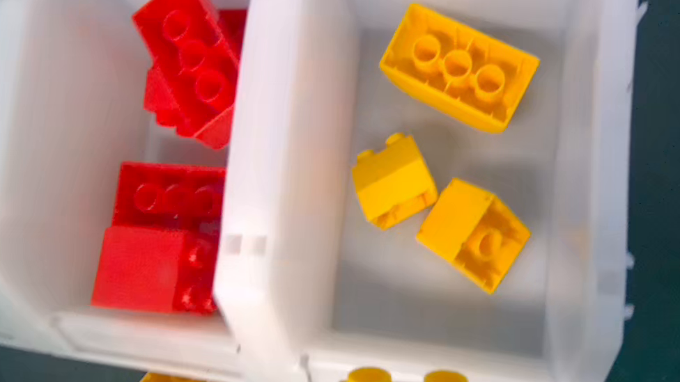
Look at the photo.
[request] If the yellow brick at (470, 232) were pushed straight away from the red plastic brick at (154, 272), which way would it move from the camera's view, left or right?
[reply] right
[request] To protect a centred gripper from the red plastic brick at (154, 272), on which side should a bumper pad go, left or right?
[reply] left
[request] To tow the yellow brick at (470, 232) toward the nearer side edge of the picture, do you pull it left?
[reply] no
